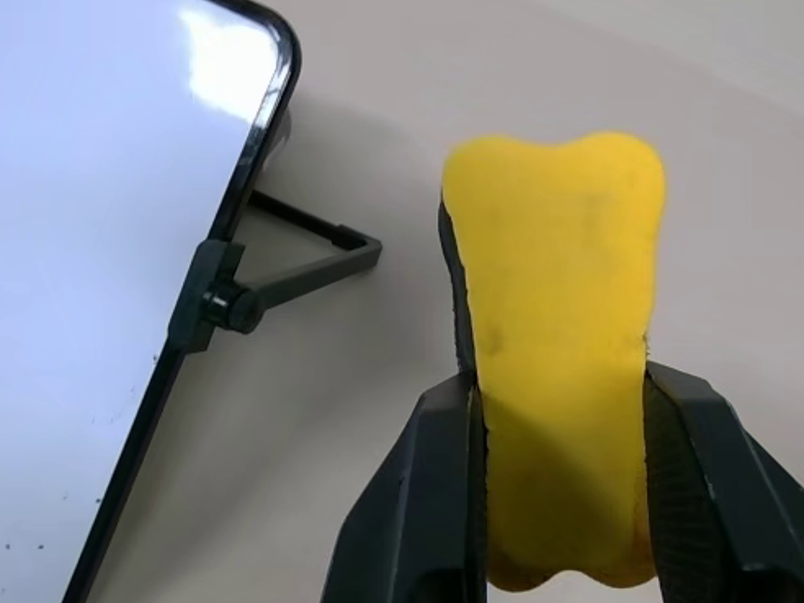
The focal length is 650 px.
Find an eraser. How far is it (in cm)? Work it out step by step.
Position in the image: (556, 350)
Edges: (551, 144), (564, 570)
Span in the image = √((564 − 551)² + (570 − 144)²) = 426 px
True span ≈ 6.1 cm
Depth = focal length × true span / span in the image = 650 × 6.1 / 426 = 9.3 cm
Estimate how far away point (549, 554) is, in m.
0.090
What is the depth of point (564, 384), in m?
0.090
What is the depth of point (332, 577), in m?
0.062
